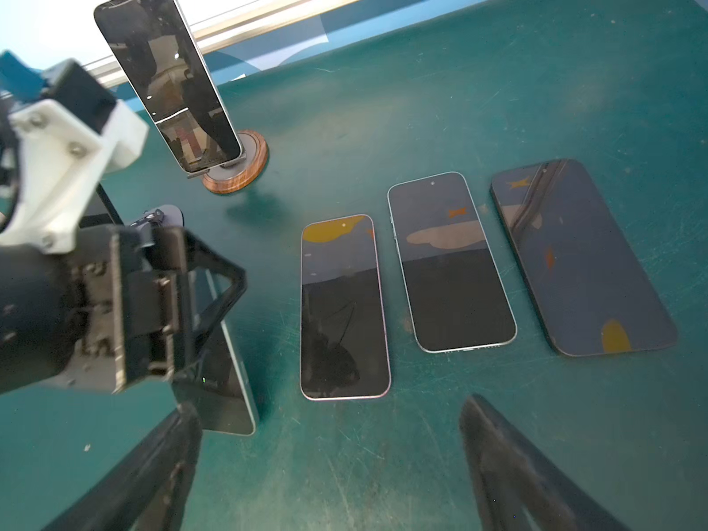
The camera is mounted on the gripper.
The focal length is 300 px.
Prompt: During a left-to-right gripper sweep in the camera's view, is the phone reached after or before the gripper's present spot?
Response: before

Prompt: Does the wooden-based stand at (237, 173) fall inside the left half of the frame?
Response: yes

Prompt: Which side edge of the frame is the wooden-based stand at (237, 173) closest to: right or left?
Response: left

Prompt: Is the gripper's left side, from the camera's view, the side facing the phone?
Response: yes

